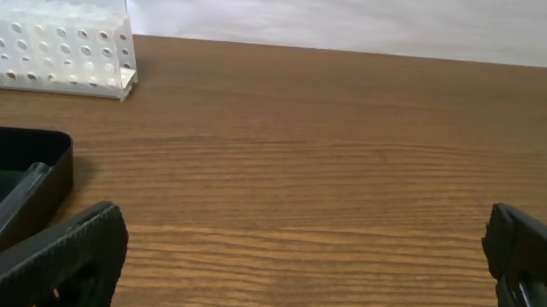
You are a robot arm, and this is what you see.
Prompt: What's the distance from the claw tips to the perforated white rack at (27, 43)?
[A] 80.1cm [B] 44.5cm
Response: B

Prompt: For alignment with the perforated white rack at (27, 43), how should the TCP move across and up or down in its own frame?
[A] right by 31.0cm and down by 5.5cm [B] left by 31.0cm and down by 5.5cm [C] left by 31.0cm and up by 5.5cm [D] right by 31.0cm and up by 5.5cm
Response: B

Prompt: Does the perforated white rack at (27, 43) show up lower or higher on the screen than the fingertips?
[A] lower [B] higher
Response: B

